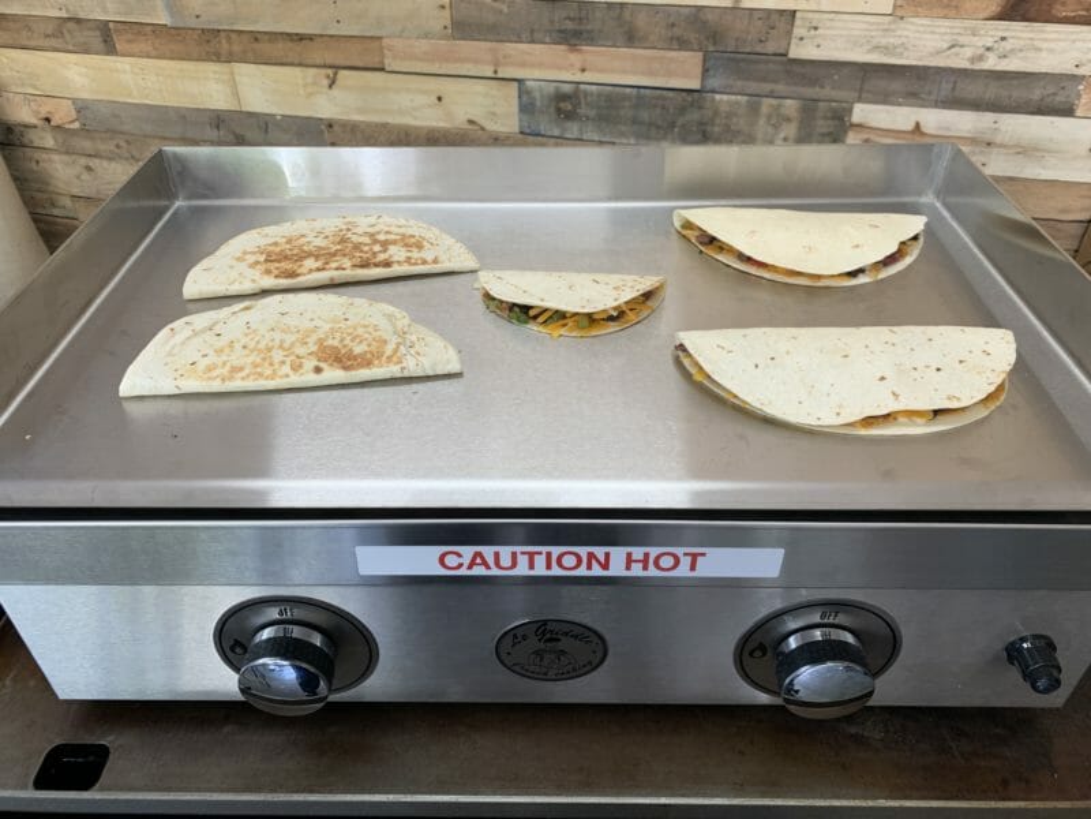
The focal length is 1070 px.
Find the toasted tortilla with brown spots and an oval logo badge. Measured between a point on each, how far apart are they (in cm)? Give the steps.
Toasted tortilla with brown spots: pixel (288, 348), depth ~ 79.0 cm
Oval logo badge: pixel (551, 650), depth ~ 69.9 cm
Gap across the image ~ 28.0 cm
Depth gap = 79.0 - 69.9 = 9.1 cm
Total distance = sqrt(gap across the image**2 + depth gap**2) = sqrt(28.0**2 + 9.1**2) = 29.4 cm
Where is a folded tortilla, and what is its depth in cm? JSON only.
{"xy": [855, 376], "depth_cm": 75.8}
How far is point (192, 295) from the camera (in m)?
0.879
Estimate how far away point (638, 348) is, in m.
0.819
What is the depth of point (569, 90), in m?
1.153
